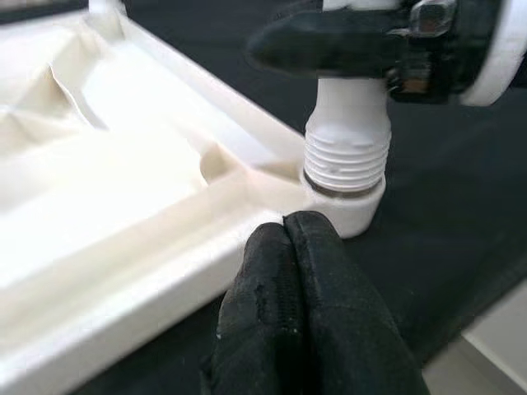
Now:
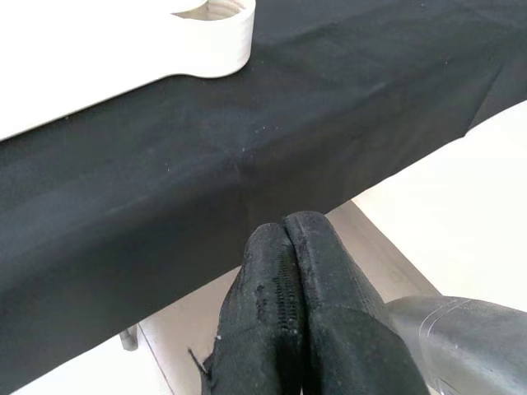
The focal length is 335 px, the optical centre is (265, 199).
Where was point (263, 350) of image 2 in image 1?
on the gripper
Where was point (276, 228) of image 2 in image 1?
on the gripper
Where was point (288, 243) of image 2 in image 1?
on the gripper
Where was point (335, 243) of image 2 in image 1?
on the gripper
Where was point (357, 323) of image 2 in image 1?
on the gripper
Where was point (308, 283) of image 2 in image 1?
on the gripper
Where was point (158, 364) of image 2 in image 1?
out of view
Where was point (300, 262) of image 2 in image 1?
on the gripper
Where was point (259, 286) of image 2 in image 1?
on the gripper
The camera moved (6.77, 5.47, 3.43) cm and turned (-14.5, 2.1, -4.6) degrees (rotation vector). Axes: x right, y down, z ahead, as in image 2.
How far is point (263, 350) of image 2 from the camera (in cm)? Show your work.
In image 1: it moves with the camera, so can't triangulate
Estimated depth ≈ 5.5 cm
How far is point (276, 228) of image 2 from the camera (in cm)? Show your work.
In image 1: it moves with the camera, so can't triangulate
Estimated depth ≈ 8.5 cm
